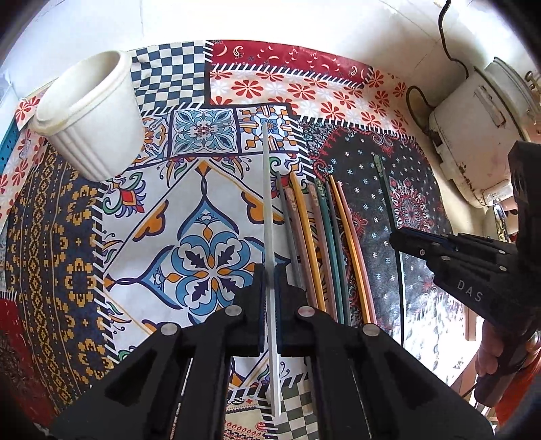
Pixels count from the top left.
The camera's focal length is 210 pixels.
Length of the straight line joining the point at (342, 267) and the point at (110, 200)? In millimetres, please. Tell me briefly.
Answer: Estimated: 213 mm.
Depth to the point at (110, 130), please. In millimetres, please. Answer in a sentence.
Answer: I'd say 108 mm.
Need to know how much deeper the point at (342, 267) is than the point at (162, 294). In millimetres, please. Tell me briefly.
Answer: Close to 39 mm.
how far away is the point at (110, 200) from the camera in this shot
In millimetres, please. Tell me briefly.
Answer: Close to 140 mm.
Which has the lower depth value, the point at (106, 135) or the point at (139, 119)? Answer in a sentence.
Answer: The point at (106, 135) is closer to the camera.
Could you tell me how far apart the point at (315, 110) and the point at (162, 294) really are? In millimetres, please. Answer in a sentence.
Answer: It's about 259 mm.
